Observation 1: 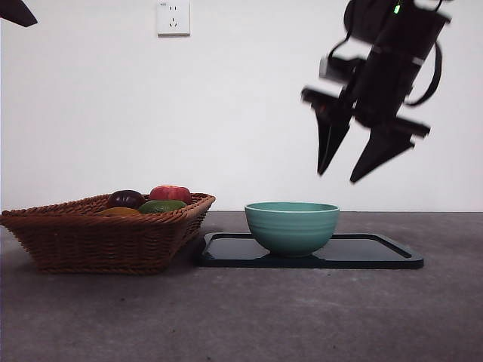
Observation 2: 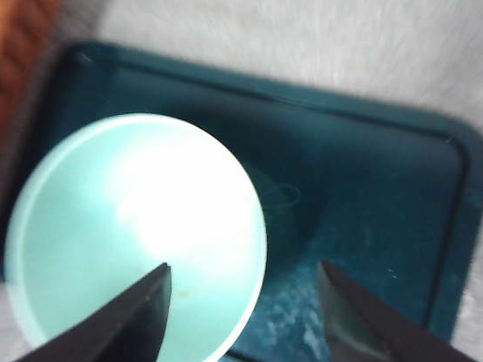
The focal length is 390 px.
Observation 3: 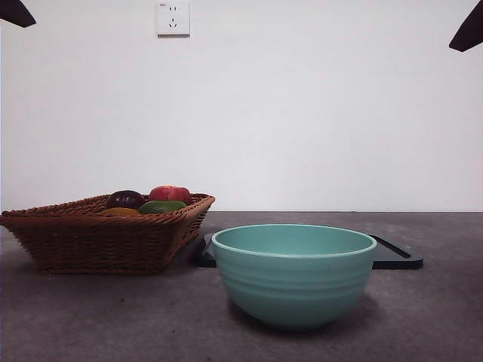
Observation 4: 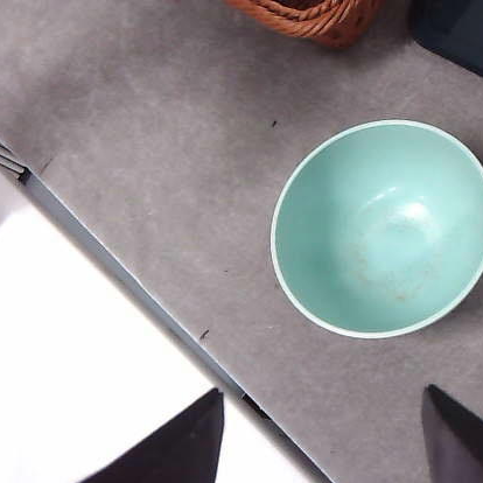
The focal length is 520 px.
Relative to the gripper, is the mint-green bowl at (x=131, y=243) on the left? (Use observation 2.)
Yes
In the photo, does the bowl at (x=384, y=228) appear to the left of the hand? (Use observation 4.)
No
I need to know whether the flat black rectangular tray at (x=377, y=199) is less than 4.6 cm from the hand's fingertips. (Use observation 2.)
No
